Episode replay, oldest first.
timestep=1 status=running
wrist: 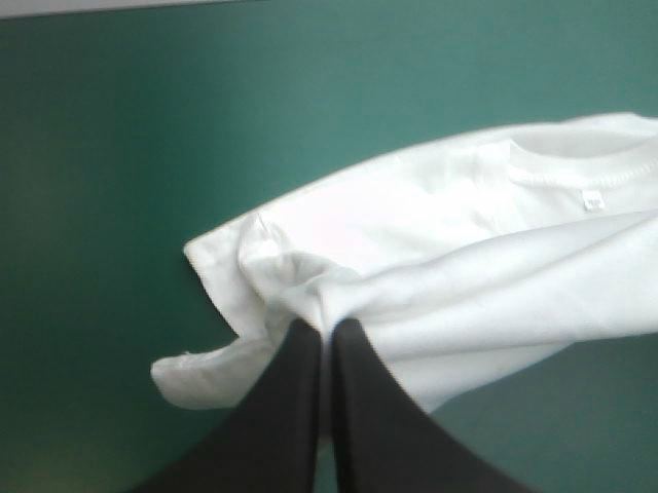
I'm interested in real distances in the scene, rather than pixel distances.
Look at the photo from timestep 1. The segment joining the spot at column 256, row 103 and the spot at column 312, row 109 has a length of 43 millimeters.
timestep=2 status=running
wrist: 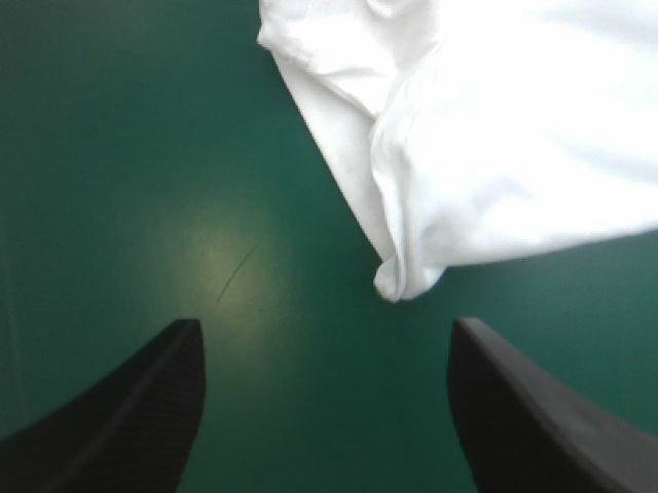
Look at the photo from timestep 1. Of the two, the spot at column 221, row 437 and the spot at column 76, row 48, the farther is the spot at column 76, row 48.
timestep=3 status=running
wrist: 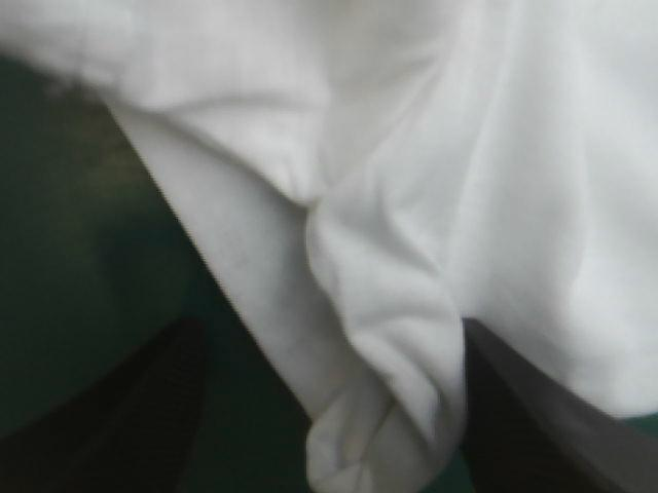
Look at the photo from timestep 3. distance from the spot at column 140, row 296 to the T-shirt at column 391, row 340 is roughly 55 millimeters
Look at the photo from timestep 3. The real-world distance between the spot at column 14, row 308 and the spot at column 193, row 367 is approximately 42 millimeters.
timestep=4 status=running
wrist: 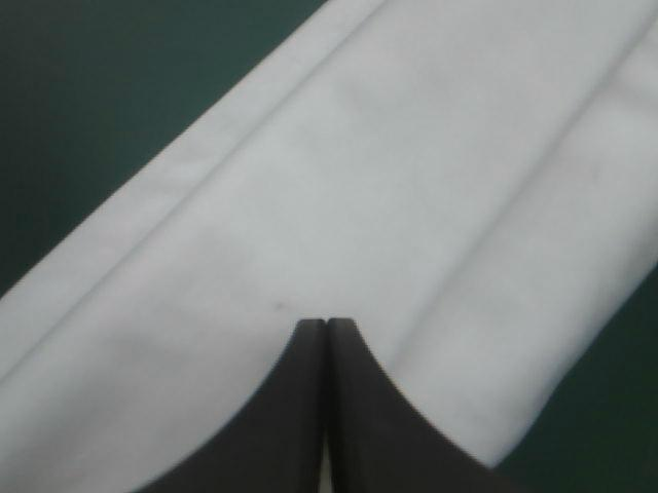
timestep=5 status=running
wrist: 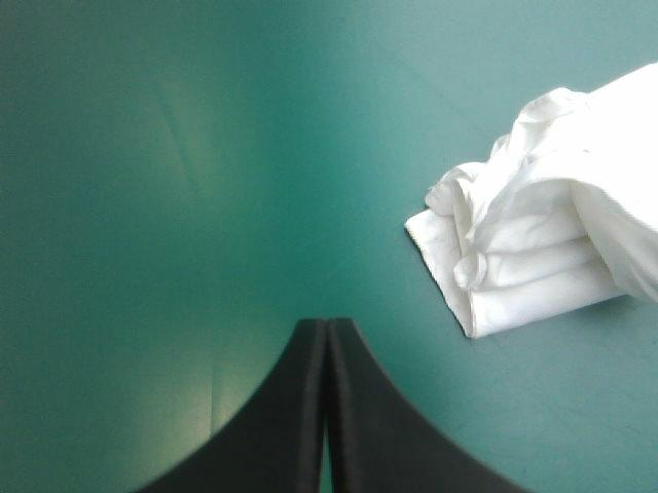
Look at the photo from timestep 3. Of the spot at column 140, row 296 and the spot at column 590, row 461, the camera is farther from the spot at column 140, row 296.
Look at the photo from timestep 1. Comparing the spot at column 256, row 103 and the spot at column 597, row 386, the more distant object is the spot at column 256, row 103.
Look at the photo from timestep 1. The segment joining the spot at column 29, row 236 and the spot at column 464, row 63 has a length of 347 millimeters.
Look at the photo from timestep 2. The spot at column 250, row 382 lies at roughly 233 millimeters from the camera.
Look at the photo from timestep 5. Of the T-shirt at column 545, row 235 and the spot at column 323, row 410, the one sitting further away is the T-shirt at column 545, row 235.
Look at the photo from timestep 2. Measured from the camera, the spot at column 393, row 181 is 185 millimeters away.
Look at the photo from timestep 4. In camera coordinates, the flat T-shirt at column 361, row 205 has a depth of 157 millimeters.
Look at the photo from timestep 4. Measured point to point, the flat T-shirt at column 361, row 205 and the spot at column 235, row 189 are 39 millimeters apart.
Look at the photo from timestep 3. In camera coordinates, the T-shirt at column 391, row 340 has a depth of 103 millimeters.
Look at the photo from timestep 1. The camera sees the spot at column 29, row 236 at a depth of 343 millimeters.
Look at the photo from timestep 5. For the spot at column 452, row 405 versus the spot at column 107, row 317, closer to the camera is the spot at column 452, row 405.
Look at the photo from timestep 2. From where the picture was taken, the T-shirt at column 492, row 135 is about 189 millimeters away.
